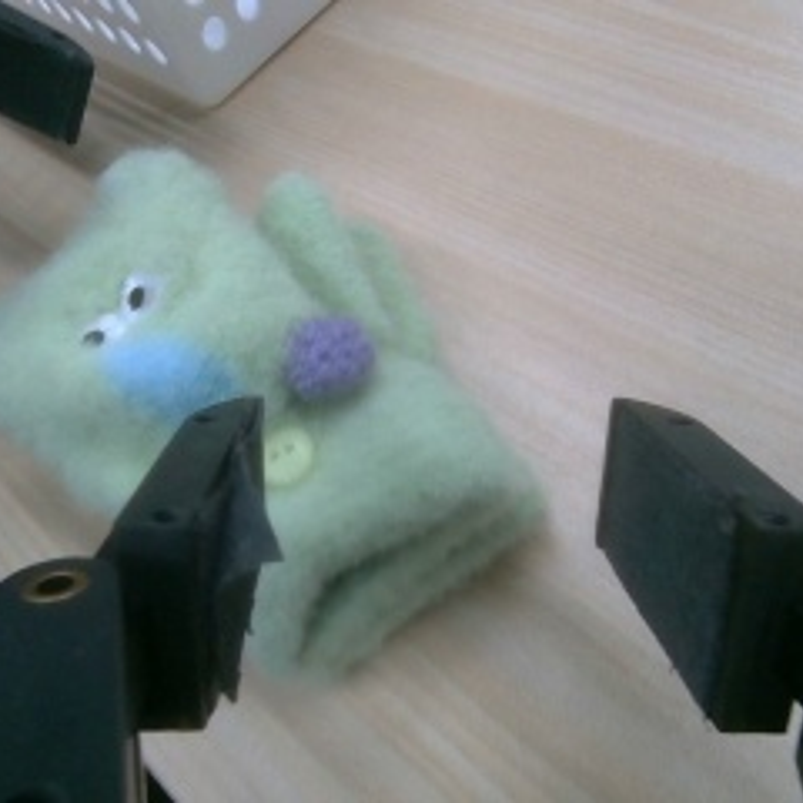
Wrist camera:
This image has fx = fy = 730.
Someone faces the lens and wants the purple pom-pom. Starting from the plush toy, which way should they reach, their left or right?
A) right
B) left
B) left
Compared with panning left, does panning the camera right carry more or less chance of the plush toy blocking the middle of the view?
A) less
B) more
A) less
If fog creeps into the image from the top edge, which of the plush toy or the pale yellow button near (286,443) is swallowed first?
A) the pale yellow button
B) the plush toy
B) the plush toy
